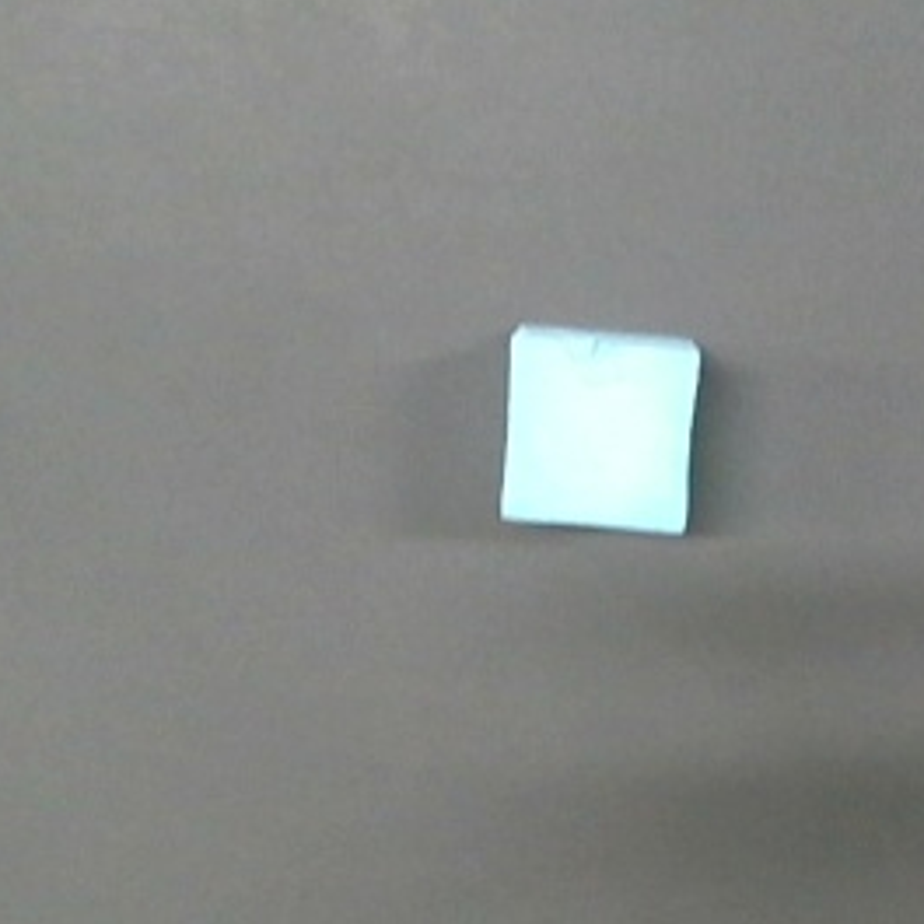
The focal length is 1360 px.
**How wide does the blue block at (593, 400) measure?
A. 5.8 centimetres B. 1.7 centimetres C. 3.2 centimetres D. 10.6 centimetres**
A

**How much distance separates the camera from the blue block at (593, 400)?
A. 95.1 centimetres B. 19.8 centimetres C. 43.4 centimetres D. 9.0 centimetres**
C

